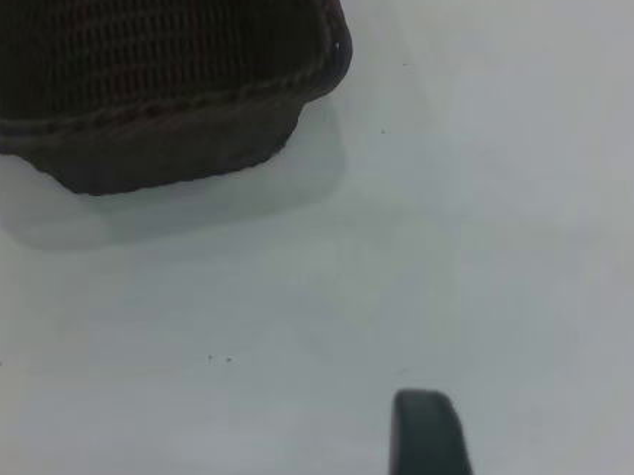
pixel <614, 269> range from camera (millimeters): 509
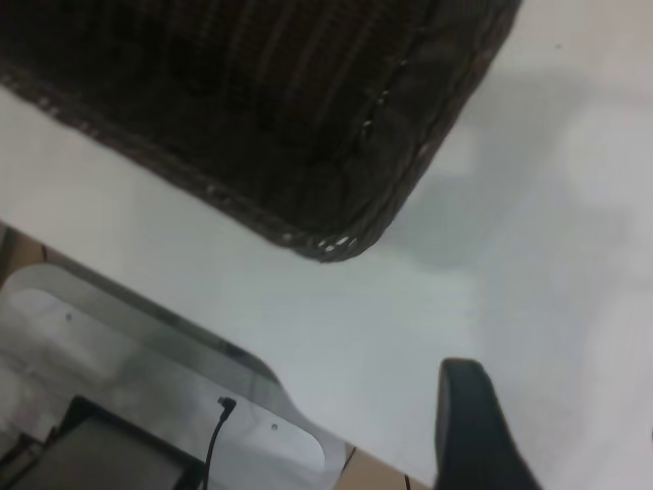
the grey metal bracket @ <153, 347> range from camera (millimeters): 731
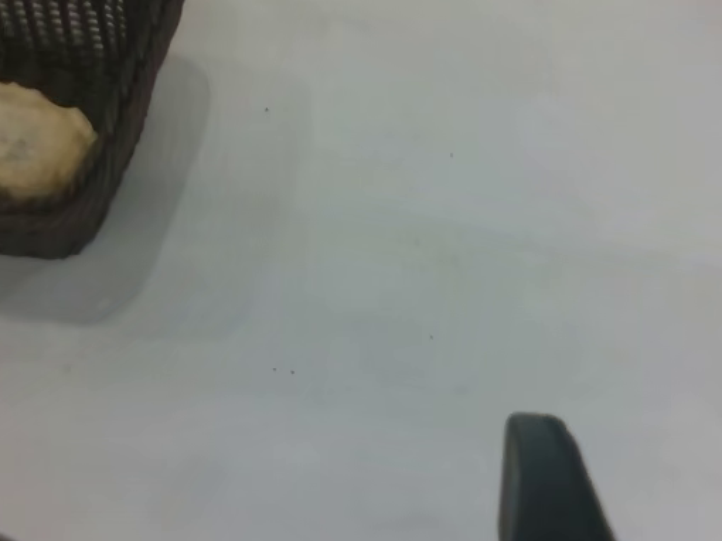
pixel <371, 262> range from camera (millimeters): 497
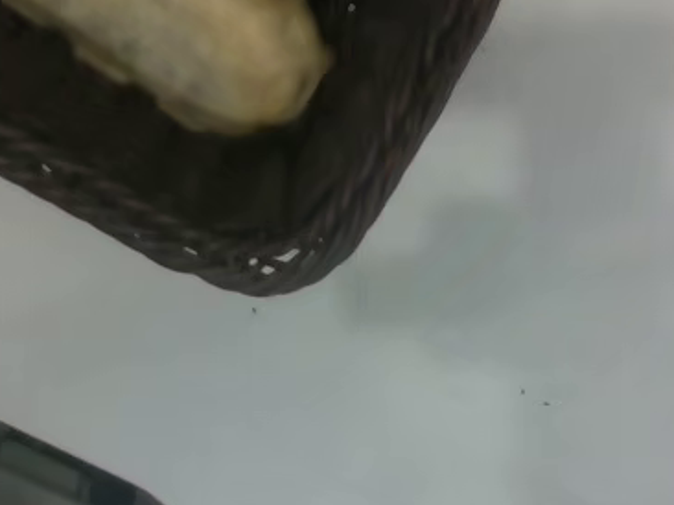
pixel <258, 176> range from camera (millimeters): 362
